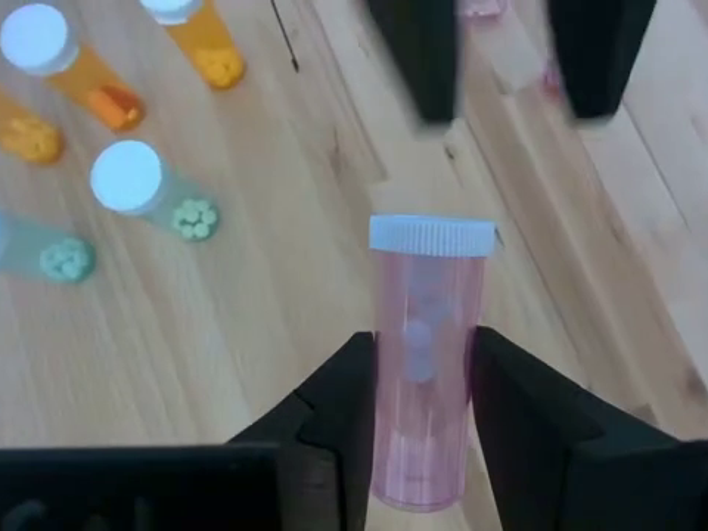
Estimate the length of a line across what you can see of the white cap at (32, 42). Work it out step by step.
Actual size: about 2.5 cm
Endpoints: (6, 57), (67, 24)
Apparent size = sqrt((67 - 6)^2 + (57 - 24)^2) = 69 px
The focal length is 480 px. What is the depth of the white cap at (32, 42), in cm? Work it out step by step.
Depth = focal length * actual size / apparent size = 480 * 2.5 / 69 = 17.4 cm
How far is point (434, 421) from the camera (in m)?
0.098
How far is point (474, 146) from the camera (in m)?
0.384
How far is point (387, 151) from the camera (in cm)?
38.6
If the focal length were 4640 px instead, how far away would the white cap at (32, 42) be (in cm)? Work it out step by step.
Depth = focal length * actual size / apparent size = 4640 * 2.5 / 69 = 168.1 cm
